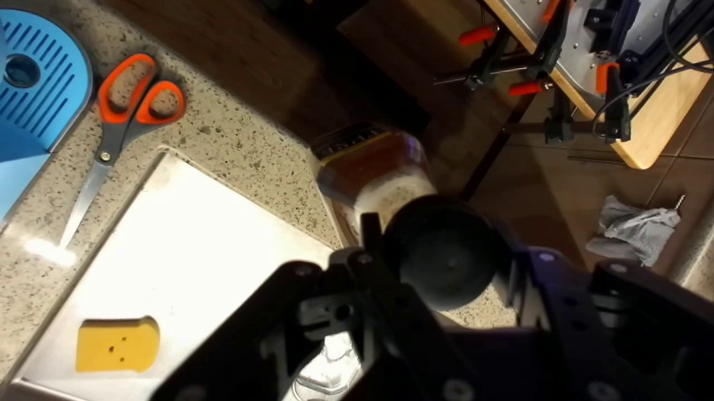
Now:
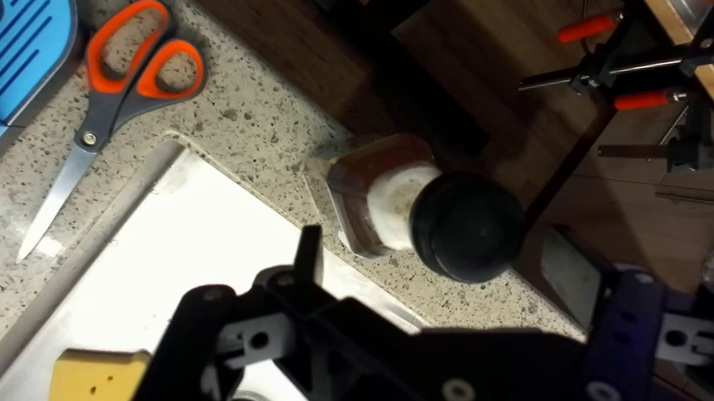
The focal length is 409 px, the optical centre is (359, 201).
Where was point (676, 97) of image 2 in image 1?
[546, 86]
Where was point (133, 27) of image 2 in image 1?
[128, 73]
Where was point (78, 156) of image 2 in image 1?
[98, 169]
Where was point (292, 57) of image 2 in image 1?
[245, 54]
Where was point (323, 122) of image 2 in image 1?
[274, 130]
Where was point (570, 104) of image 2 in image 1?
[502, 81]
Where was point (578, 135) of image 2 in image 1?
[511, 108]
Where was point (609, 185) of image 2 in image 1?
[534, 152]
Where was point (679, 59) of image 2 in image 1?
[526, 66]
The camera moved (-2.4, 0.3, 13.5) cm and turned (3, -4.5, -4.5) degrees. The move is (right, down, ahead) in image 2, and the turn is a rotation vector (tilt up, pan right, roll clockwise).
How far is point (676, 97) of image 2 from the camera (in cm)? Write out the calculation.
Match in image 1: (546, 86)
Lens distortion: small
Corrected for the turn = (546, 86) rotated by (-3, 4.5, 4.5) degrees = (592, 121)
Disparity in x = 592 - 676 = -84 px
Pixels from centre = 592 - 359 = 233 px
Depth = (focal length * move right - pixels from centre * move ahead) / disparity = (409 * (-2.4) - 233 * 13.5) / (-84) = (-981.6 - 3145.5) / (-84) = -4127.1 / (-84) = 49.1 cm
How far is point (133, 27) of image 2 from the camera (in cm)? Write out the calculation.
Match in image 1: (128, 73)
Lens distortion: small
Corrected for the turn = (128, 73) rotated by (-3, 4.5, 4.5) degrees = (181, 85)
Disparity in y = 85 - 27 = 58 px
Pixels from centre = 85 - 201 = -116 px
Depth = (focal length * move down - pixels from centre * move ahead) / disparity = (409 * 0.3 - (-116) * 13.5) / 58 = (122.7 - (-1566)) / 58 = 1688.7 / 58 = 29.1 cm
